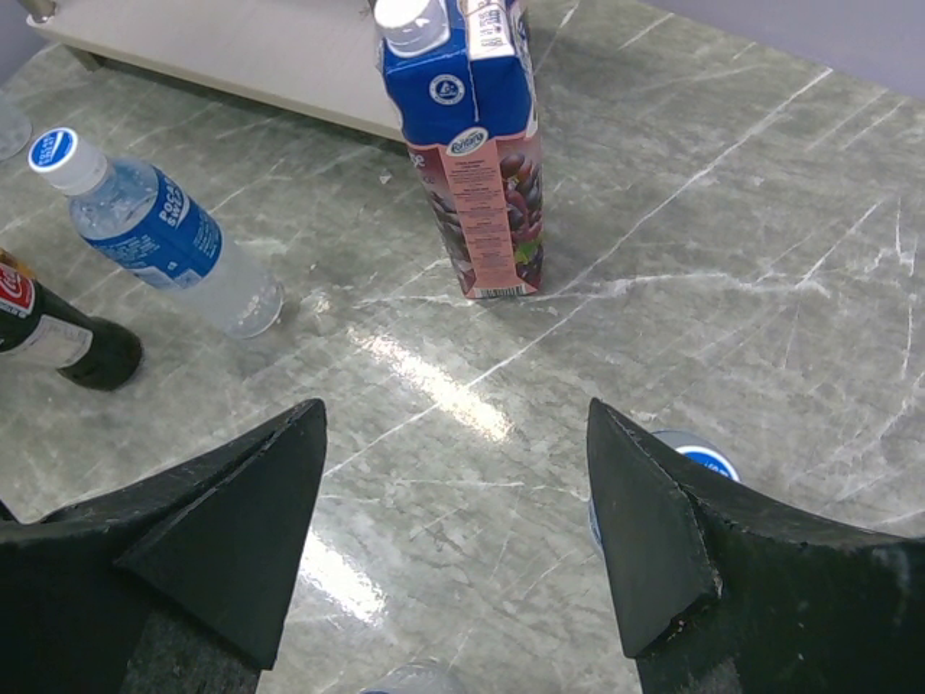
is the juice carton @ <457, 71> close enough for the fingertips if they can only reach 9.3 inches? yes
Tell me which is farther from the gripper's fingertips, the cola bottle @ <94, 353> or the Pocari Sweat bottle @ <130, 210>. the cola bottle
